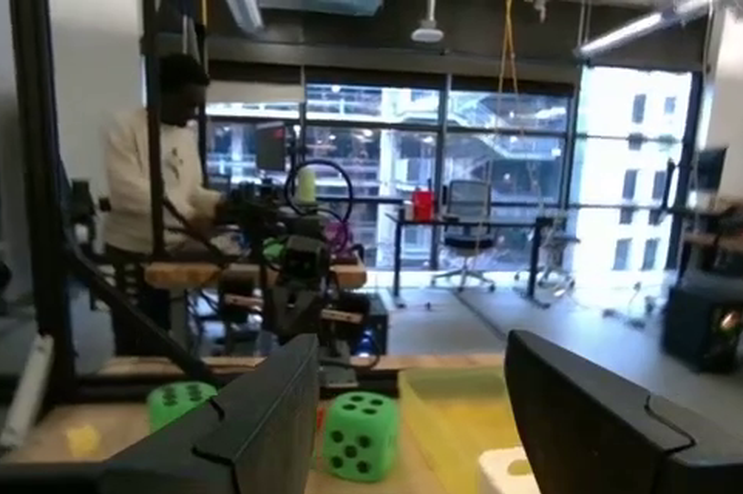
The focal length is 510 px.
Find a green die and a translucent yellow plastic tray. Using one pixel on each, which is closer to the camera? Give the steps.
Green die: pixel (363, 414), depth ≈ 58.3 cm
Translucent yellow plastic tray: pixel (456, 408), depth ≈ 76.8 cm
Depths: 58.3 < 76.8
Answer: green die
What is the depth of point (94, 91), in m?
3.390
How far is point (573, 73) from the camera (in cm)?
451.6
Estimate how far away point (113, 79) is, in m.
3.412
